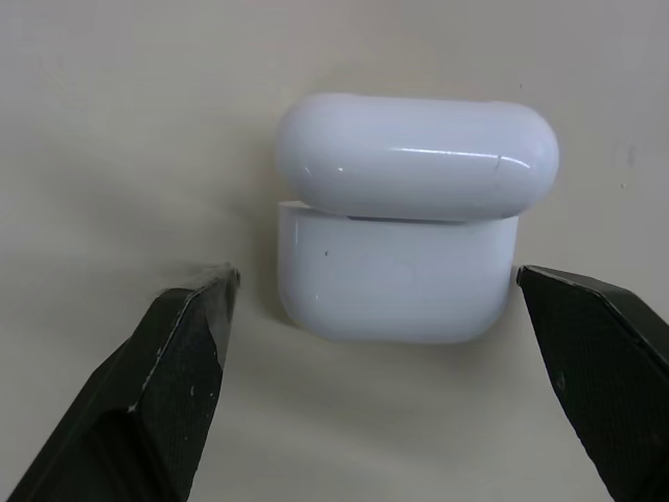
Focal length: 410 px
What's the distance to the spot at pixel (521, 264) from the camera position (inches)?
4.1 inches

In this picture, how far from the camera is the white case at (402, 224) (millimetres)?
85 millimetres

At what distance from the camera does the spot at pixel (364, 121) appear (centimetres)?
7.2 centimetres

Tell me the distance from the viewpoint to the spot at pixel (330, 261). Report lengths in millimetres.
86 millimetres

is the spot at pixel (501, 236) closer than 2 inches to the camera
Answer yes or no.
no

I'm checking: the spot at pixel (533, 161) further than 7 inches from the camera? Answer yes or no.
no

